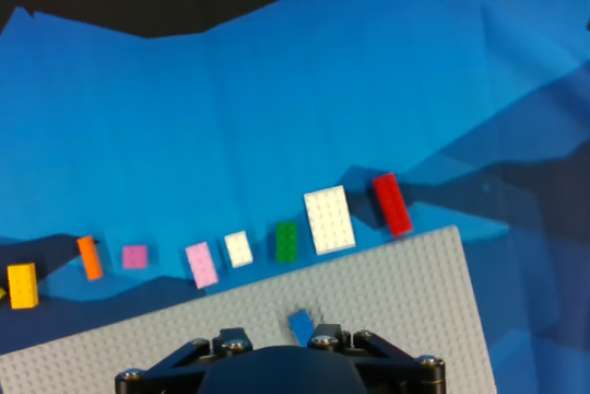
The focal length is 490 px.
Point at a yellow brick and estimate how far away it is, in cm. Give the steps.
Position in the image: (20, 271)
Edges: (20, 264), (25, 307)
Span in pixels = √((25 - 20)² + (307 - 264)²) = 43 px
Actual span ≈ 3.3 cm
Distance = focal length · actual span / span in pixels = 490 · 3.3 / 43 = 37.6 cm
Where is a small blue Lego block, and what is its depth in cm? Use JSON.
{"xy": [298, 319], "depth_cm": 39.7}
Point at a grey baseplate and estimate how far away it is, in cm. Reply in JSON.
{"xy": [393, 290], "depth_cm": 40.8}
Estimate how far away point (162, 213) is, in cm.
39.2
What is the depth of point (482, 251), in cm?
41.1
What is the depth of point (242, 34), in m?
0.388
